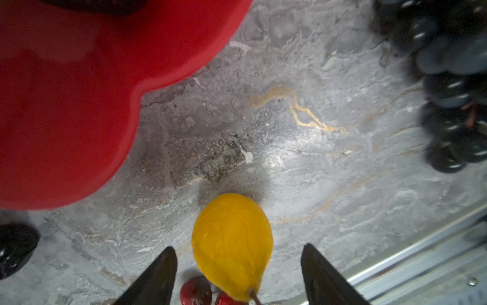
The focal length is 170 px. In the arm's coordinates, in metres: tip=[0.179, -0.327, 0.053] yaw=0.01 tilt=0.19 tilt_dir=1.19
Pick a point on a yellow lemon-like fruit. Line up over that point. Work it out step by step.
Yellow lemon-like fruit: pixel (232, 232)
Spot straight below the gripper: (237, 256)
Gap right in the picture ~ -0.002 m
Gap up in the picture ~ 0.014 m
Picture right, in the arm's axes = (cos(yaw), sin(yaw)) = (cos(0.01), sin(0.01)) = (1.000, 0.010)
Picture up, in the arm's axes = (-sin(yaw), cos(yaw)) = (-0.010, 1.000)
Move = gap right * picture right + gap up * picture up = -0.002 * (1.000, 0.010) + 0.014 * (-0.010, 1.000) = (-0.002, 0.014) m
New position = tip + move = (0.179, -0.327) + (-0.002, 0.014) = (0.177, -0.313) m
Length of the move = sqrt((-0.002)**2 + 0.014**2) = 0.014 m
Lined up before the move (within 0.02 m)? 0.014 < 0.02, so yes
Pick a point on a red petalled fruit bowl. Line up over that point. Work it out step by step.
Red petalled fruit bowl: pixel (82, 64)
Spot straight below the gripper: (237, 256)
Gap right in the picture ~ -0.083 m
Gap up in the picture ~ 0.095 m
Picture right, in the arm's axes = (cos(yaw), sin(yaw)) = (cos(0.01), sin(0.01)) = (1.000, 0.010)
Picture up, in the arm's axes = (-sin(yaw), cos(yaw)) = (-0.010, 1.000)
Move = gap right * picture right + gap up * picture up = -0.083 * (1.000, 0.010) + 0.095 * (-0.010, 1.000) = (-0.084, 0.094) m
New position = tip + move = (0.179, -0.327) + (-0.084, 0.094) = (0.095, -0.233) m
Length of the move = sqrt((-0.084)**2 + 0.094**2) = 0.126 m
Lined up before the move (within 0.02 m)? 0.126 >= 0.02, so no
